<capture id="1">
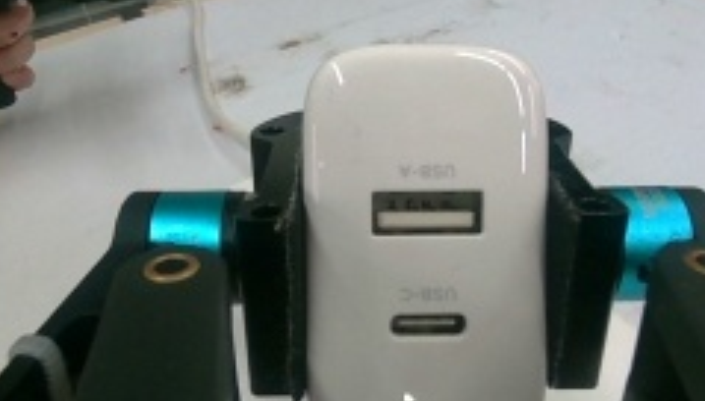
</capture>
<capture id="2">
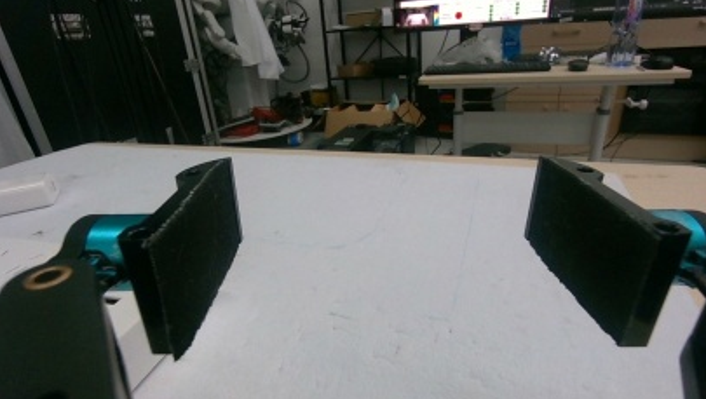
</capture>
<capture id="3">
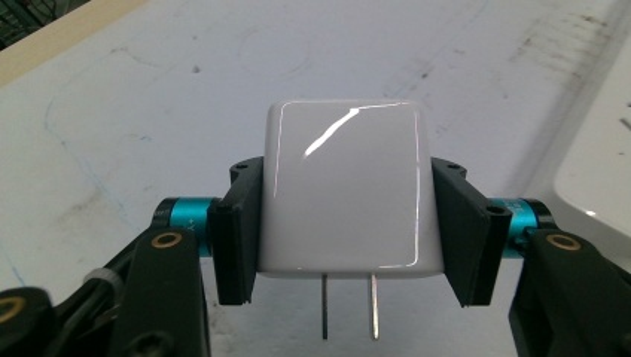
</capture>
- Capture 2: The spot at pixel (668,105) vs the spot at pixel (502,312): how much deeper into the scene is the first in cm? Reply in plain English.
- The spot at pixel (668,105) is 180.8 centimeters farther back.
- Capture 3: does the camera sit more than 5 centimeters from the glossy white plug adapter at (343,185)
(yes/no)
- yes
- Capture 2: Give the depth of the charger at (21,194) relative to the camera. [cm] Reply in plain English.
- It's roughly 39.0 centimeters from the lens.
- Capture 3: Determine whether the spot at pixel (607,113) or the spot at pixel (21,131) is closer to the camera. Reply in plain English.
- The spot at pixel (607,113), by the look of it.
